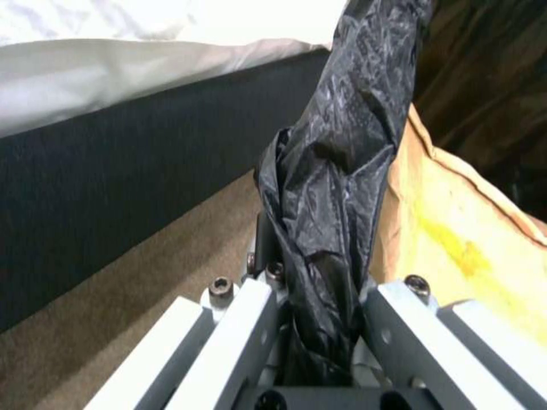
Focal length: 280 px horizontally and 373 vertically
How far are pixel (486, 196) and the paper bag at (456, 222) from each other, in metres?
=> 0.021 m
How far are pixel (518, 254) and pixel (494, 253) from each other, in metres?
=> 0.013 m
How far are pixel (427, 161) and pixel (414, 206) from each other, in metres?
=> 0.025 m
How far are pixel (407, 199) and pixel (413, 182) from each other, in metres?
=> 0.011 m
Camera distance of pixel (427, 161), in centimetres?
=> 15.1 cm
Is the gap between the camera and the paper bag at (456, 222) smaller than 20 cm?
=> yes
